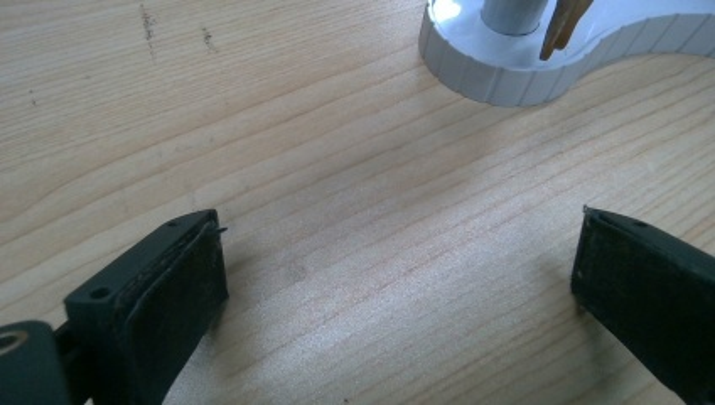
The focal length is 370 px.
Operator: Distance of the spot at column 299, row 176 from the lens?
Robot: around 113 millimetres
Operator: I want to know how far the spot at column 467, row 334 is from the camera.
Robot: around 92 millimetres
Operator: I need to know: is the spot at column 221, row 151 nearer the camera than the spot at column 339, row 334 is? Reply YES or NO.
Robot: NO
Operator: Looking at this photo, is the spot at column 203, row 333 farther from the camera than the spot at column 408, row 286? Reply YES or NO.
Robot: NO
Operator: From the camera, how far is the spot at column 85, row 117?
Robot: around 125 millimetres
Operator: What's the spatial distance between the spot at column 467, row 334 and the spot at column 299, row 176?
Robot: around 65 millimetres
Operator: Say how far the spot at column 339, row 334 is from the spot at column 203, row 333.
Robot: around 32 millimetres
